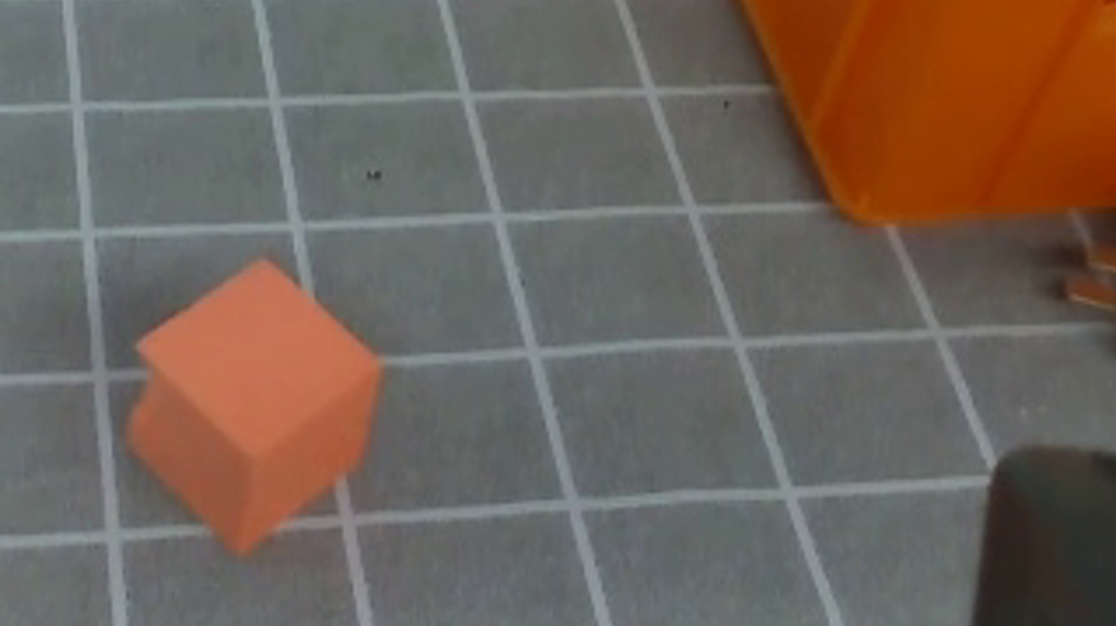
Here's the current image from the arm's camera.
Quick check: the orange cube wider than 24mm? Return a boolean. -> true
